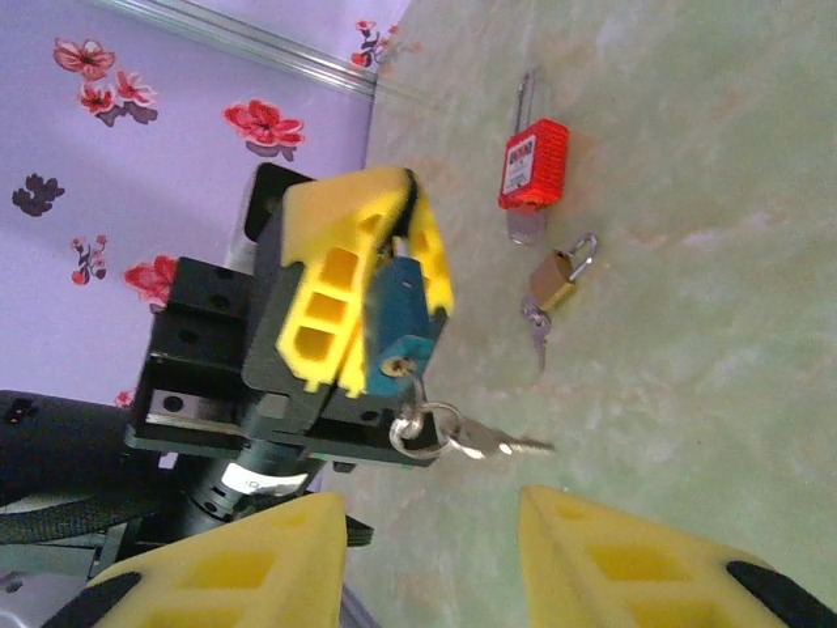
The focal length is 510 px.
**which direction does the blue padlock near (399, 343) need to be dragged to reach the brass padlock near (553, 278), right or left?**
Right

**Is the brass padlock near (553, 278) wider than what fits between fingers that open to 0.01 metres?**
Yes

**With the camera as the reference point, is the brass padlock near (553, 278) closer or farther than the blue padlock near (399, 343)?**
Farther

